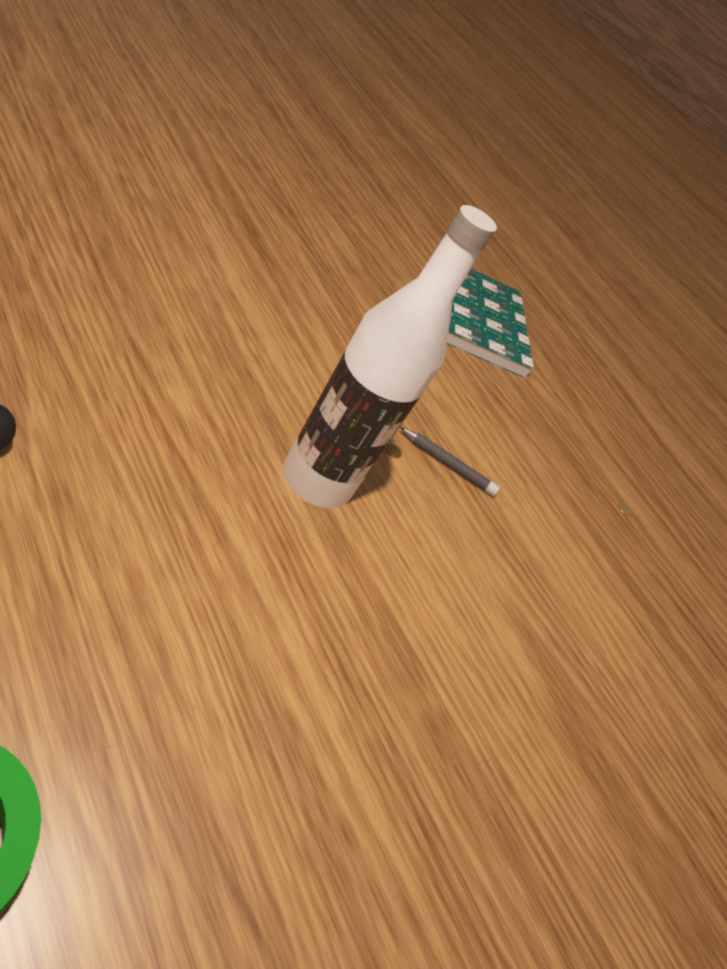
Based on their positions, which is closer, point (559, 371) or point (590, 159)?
point (559, 371)

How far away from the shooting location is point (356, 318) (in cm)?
92.4

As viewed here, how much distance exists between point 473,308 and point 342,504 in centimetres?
47.3

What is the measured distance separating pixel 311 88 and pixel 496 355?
740mm

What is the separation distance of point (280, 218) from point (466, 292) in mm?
290

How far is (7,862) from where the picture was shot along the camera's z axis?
388 millimetres

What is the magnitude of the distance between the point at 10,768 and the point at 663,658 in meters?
0.634

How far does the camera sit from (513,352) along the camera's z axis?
100.8 centimetres

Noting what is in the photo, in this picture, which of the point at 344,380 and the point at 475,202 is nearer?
the point at 344,380

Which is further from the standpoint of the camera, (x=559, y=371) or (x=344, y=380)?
(x=559, y=371)

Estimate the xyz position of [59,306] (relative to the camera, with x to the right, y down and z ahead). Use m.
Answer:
(-0.301, -0.176, 0.705)

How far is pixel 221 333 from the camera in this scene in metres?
0.786

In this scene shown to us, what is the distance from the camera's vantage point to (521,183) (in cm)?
154.3

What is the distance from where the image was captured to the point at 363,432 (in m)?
0.614

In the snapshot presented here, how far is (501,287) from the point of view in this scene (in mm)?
1125

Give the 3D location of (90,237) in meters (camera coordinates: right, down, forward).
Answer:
(-0.304, -0.276, 0.793)

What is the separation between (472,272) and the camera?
43.89 inches
